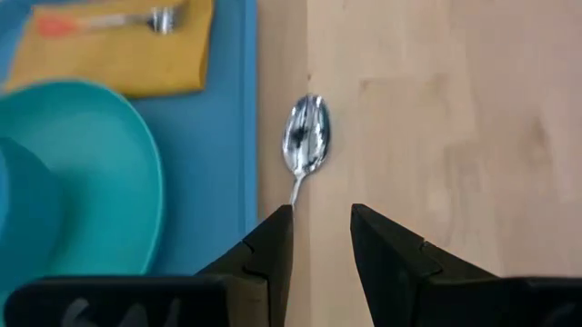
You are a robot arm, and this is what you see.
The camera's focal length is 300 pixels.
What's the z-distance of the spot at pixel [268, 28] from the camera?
30.4 centimeters, roughly.
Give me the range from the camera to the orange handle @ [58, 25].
Roughly 33.6 centimeters from the viewpoint.
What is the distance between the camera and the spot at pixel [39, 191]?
The spot at pixel [39, 191] sits about 22.4 centimeters away.
